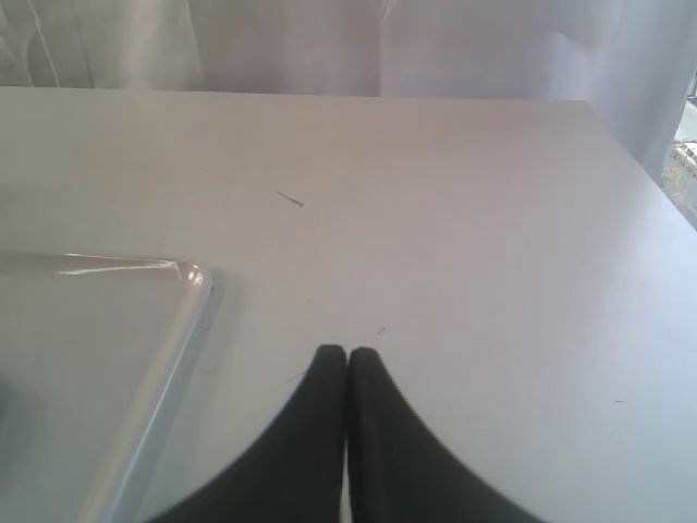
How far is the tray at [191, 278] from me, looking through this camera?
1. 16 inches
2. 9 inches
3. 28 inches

1

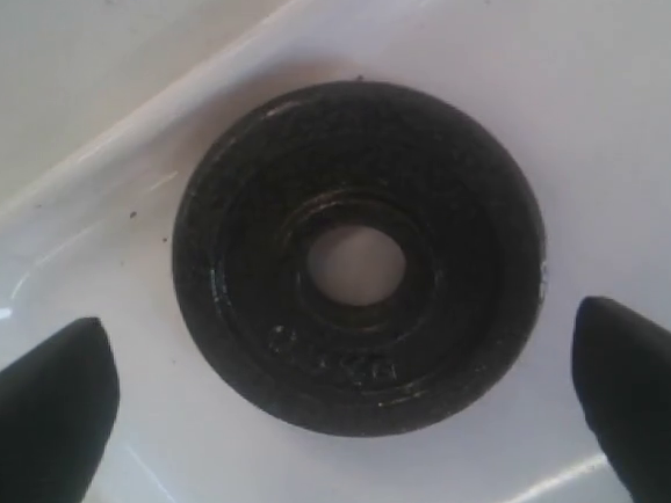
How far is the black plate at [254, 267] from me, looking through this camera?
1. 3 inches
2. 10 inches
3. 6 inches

3

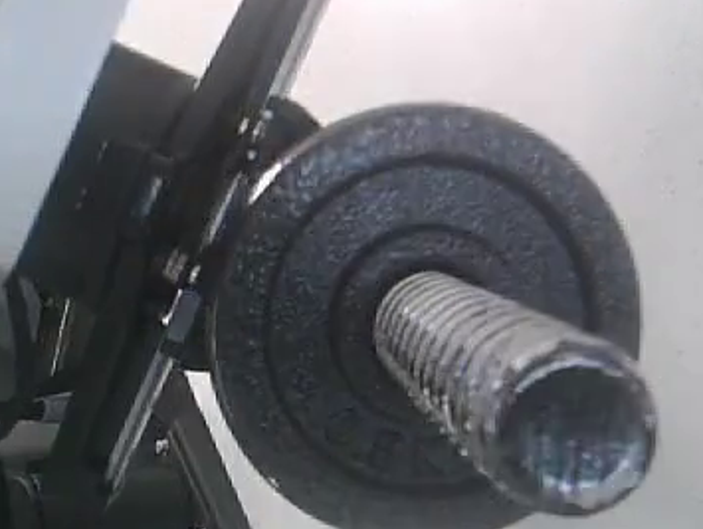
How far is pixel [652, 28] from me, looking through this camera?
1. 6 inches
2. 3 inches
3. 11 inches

3

